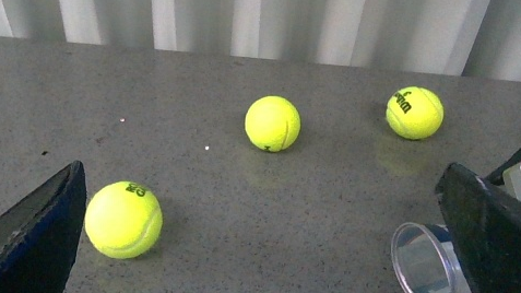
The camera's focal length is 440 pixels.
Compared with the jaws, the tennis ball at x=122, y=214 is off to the left.
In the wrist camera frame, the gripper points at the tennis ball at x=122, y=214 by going down.
